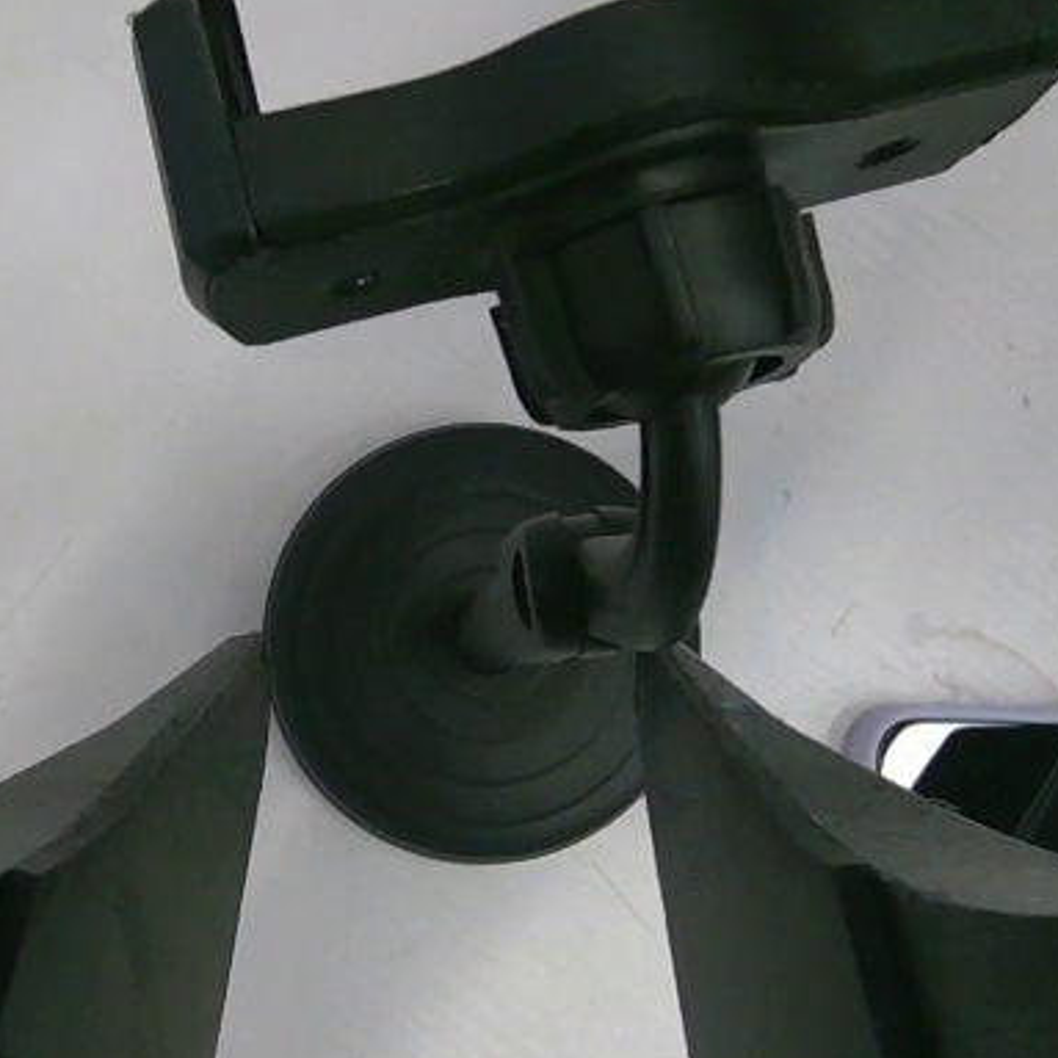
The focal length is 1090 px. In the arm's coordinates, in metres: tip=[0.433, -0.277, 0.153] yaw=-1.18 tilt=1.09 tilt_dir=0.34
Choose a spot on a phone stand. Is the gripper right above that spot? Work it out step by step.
Phone stand: at (401, 755)
Spot straight below the gripper: (411, 703)
Gap right in the picture ≈ -0.003 m
Gap up in the picture ≈ -0.012 m
Picture right, in the arm's axes = (cos(yaw), sin(yaw)) = (cos(-1.18), sin(-1.18)) = (0.381, -0.925)
Picture up, in the arm's axes = (-sin(yaw), cos(yaw)) = (0.925, 0.381)
Move = gap right · picture right + gap up · picture up = -0.003 · (0.381, -0.925) + (-0.012) · (0.925, 0.381) = (-0.012, -0.002) m
Goal = tip + move = (0.433, -0.277) + (-0.012, -0.002) = (0.421, -0.279) m
Distance to move = √((-0.012)² + (-0.002)²) = 0.012 m
Lined up (within 0.02 m)? 0.012 < 0.02, so yes
